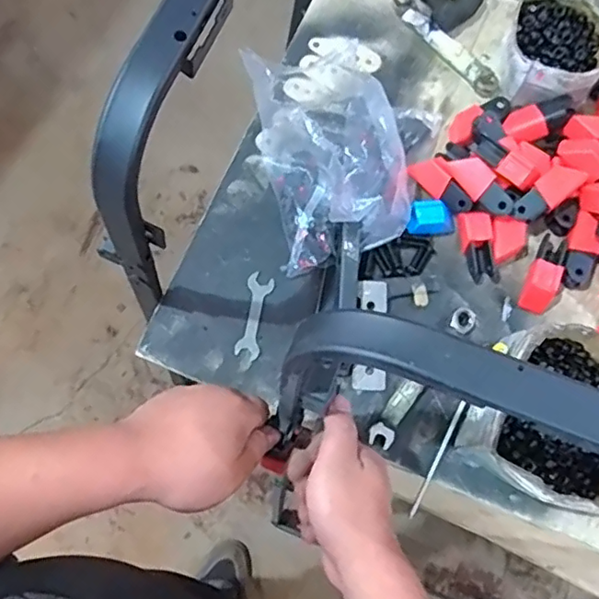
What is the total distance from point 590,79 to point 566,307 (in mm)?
261

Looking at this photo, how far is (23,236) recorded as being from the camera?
1.535 m

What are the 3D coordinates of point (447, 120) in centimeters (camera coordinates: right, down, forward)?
(18.3, -22.1, 74.2)

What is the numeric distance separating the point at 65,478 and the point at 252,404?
147 millimetres

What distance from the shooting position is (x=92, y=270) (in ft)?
4.993

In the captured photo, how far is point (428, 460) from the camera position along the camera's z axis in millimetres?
613

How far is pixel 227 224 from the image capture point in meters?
0.696

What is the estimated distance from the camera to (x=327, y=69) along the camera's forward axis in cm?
76.5

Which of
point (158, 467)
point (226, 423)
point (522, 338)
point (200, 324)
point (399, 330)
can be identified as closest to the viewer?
point (399, 330)

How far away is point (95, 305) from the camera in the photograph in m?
1.494

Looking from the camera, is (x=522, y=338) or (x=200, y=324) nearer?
(x=522, y=338)

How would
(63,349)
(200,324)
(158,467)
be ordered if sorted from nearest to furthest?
(158,467) < (200,324) < (63,349)

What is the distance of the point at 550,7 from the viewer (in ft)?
2.406

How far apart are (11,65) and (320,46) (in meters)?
1.321

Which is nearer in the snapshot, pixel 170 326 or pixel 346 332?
pixel 346 332

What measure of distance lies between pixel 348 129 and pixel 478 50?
21.4 cm

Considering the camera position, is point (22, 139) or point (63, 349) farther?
point (22, 139)

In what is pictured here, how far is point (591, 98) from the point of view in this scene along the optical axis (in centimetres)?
76.5

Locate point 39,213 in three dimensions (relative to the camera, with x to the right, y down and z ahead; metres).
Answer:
(-0.679, -0.223, 1.540)

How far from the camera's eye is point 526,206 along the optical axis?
669 mm

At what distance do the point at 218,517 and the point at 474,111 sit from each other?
3.289 feet

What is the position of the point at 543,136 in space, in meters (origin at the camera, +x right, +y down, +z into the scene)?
(0.295, -0.197, 0.727)

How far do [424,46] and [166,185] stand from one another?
0.987 metres
